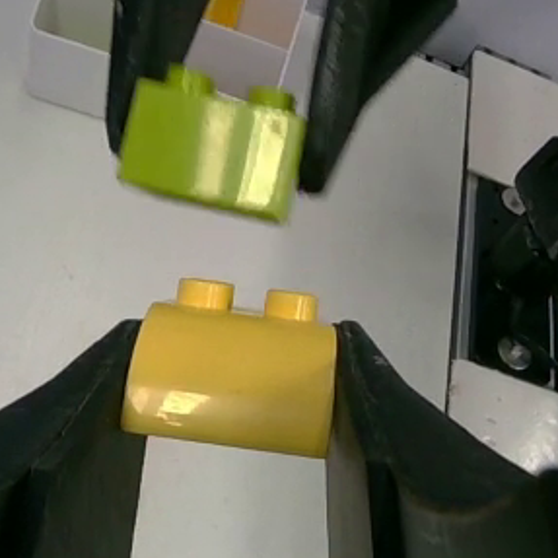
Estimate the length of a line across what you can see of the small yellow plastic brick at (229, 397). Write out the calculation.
Actual span ≈ 2.2 cm
Opposite edges: (223, 446), (241, 312)
Apparent span = √((241 - 223)² + (446 - 312)²) = 135 px
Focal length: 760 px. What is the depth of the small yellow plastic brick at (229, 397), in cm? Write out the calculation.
Distance from the camera = focal length · actual span / apparent span = 760 · 2.2 / 135 = 12.4 cm
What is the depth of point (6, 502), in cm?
6.8
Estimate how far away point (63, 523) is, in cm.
8.6
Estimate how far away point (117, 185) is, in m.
0.580
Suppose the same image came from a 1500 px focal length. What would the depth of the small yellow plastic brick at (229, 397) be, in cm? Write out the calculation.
Distance from the camera = focal length · actual span / apparent span = 1500 · 2.2 / 135 = 24.4 cm
